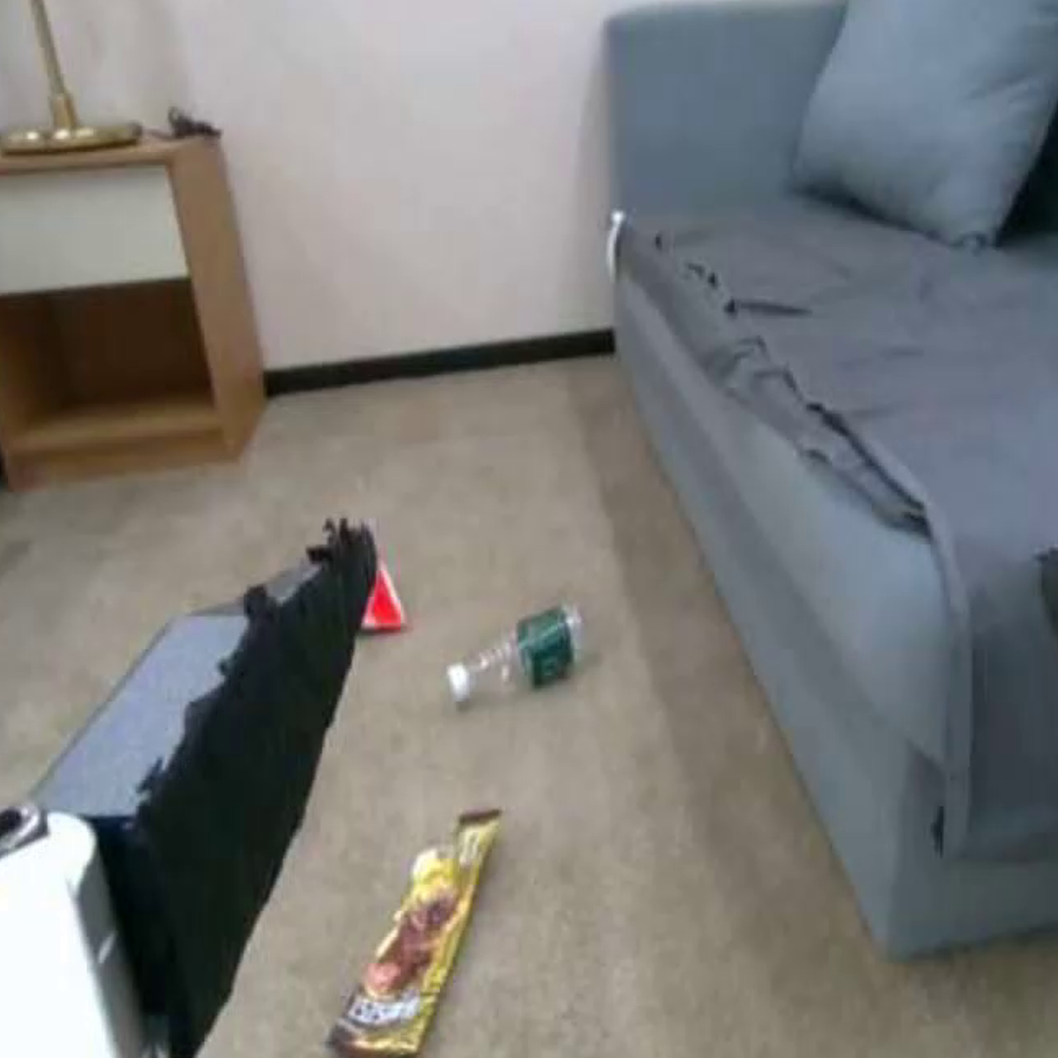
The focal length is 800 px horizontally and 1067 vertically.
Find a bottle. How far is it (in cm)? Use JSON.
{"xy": [512, 651], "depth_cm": 102.2}
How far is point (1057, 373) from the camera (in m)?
0.753
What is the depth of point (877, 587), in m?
0.568
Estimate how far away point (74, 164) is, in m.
1.333
